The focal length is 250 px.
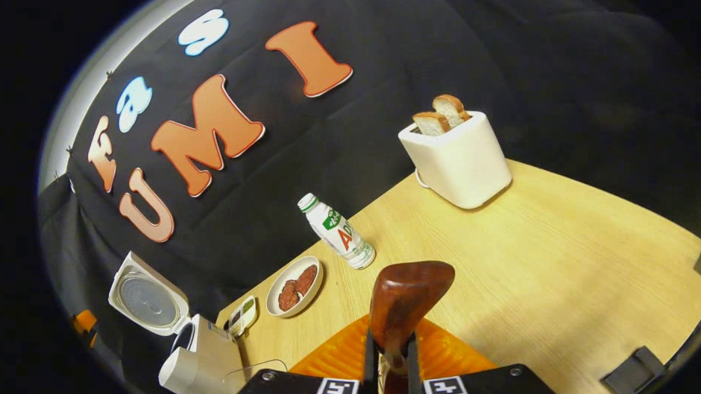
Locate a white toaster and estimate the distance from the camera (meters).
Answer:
[456,159], 0.336 meters

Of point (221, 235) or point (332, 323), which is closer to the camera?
point (332, 323)

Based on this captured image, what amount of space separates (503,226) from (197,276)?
3.626 feet

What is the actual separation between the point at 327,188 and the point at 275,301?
1.366ft

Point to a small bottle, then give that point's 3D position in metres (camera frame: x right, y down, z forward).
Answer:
(338, 232), at (-0.022, 0.073, 0.439)

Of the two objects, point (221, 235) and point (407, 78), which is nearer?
point (407, 78)

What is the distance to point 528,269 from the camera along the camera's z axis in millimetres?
224

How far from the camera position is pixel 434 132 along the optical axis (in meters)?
0.372

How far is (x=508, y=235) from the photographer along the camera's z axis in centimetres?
29.3

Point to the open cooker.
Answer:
(199, 368)

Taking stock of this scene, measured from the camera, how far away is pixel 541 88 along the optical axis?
18.90 inches

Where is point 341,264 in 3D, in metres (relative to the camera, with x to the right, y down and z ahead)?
(-0.025, 0.179, 0.548)

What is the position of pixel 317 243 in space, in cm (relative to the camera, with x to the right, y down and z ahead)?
(-11.0, 16.7, 75.8)

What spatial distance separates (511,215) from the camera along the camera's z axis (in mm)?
321

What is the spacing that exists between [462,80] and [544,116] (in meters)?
0.306

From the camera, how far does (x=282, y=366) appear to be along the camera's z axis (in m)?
0.351

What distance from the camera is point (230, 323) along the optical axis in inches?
25.62

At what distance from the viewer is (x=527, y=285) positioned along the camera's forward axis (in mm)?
208

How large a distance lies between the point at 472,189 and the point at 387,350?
0.335 meters

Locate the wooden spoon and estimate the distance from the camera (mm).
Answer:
[406,297], 81 mm
